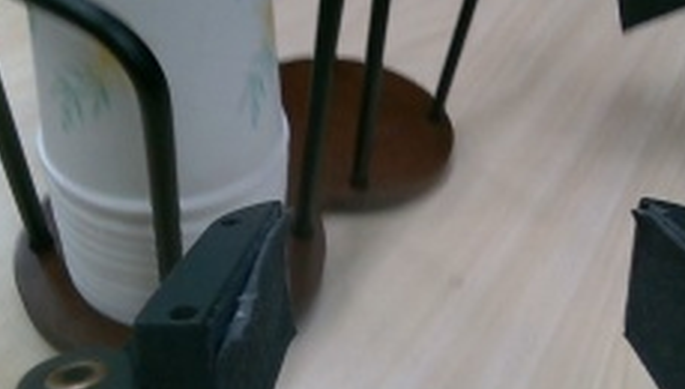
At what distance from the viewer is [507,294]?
0.253 m

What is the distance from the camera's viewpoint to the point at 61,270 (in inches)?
8.91

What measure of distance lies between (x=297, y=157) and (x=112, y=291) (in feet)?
0.338

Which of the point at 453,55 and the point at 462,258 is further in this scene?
the point at 453,55

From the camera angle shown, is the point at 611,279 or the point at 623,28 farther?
the point at 623,28

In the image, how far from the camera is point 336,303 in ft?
0.792

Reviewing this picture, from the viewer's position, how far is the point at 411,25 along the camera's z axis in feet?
1.328

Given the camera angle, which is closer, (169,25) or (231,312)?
(231,312)

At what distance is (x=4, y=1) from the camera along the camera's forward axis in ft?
1.211

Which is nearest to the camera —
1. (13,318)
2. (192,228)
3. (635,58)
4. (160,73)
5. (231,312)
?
(231,312)

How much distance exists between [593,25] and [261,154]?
33.1 cm

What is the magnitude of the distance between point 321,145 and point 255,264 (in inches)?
5.40

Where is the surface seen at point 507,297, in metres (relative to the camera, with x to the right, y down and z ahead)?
(0.065, 0.041, 0.252)

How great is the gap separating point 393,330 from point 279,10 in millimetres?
236

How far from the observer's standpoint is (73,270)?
0.218 metres

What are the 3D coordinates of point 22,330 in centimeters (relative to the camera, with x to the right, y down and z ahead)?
(-10.5, 4.5, 22.2)

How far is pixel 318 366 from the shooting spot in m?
0.221

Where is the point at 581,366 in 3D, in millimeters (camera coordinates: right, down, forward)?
(88, 63, 231)

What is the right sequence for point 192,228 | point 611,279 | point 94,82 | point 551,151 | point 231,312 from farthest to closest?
point 551,151 > point 611,279 > point 192,228 > point 94,82 > point 231,312

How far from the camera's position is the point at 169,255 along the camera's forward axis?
171 millimetres

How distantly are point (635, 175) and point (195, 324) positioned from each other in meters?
0.301

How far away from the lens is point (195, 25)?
156 millimetres

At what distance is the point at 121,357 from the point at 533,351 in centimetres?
19.3
